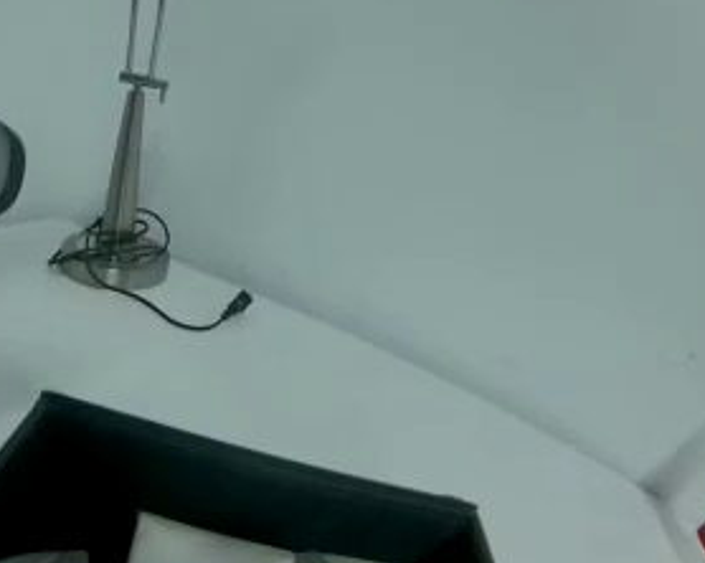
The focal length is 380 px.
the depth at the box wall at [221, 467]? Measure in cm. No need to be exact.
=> Approximately 13cm.
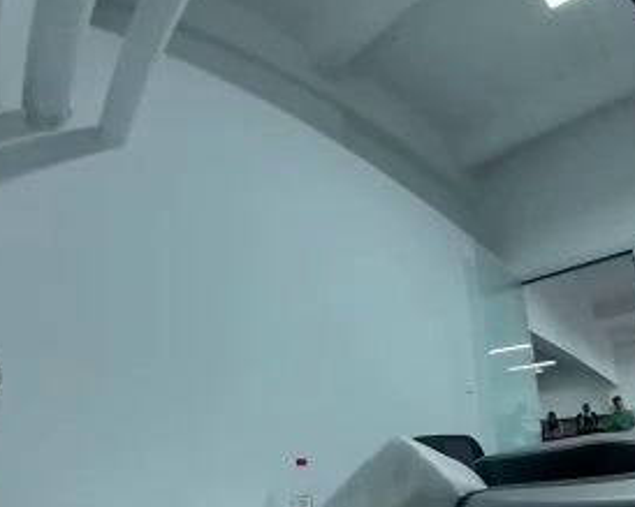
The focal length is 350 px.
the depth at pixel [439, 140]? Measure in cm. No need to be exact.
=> Approximately 286cm.
